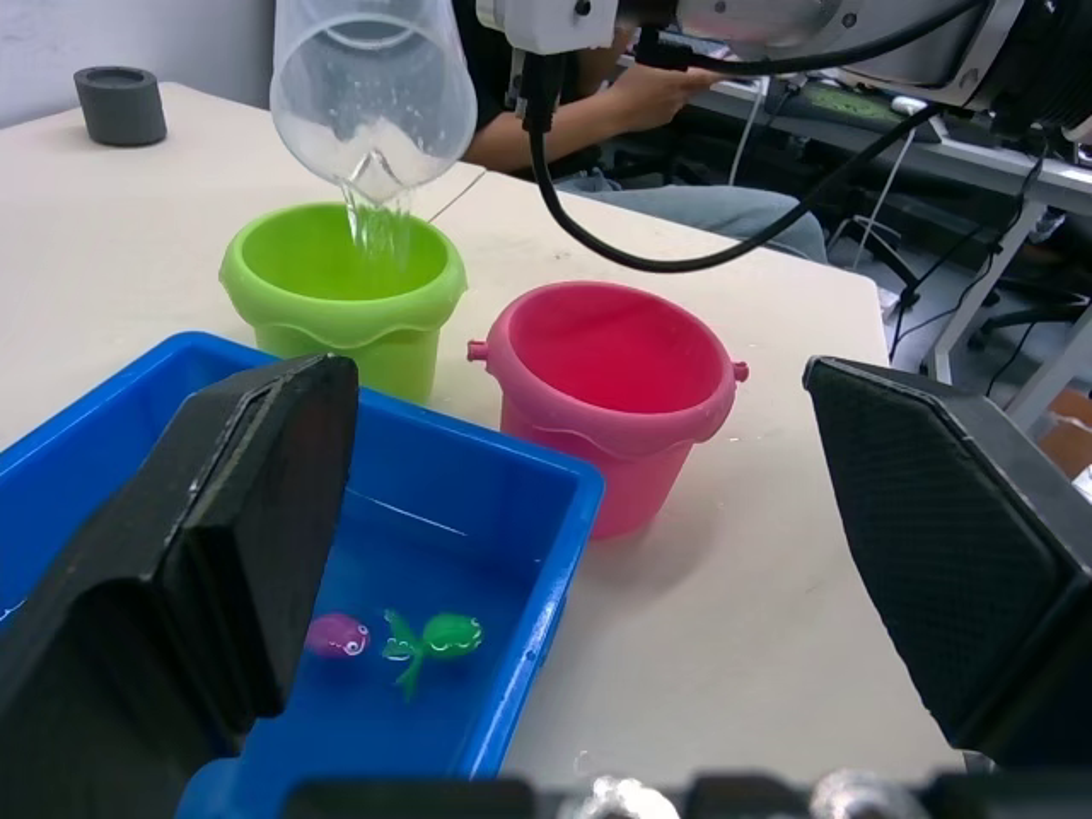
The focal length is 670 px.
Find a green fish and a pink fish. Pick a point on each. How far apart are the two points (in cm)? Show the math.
Green fish: pixel (446, 635), depth ≈ 25.4 cm
Pink fish: pixel (336, 635), depth ≈ 24.5 cm
Offset across the image ≈ 3.9 cm
Depth offset = 25.4 − 24.5 = 0.9 cm
Total distance = √(offset across the image² + depth offset²) = √(3.9² + 0.9²) = 4.0 cm
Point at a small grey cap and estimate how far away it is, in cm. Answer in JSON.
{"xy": [121, 104], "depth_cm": 58.9}
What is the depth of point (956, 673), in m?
0.07
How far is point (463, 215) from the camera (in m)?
0.59
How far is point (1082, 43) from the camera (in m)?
0.24
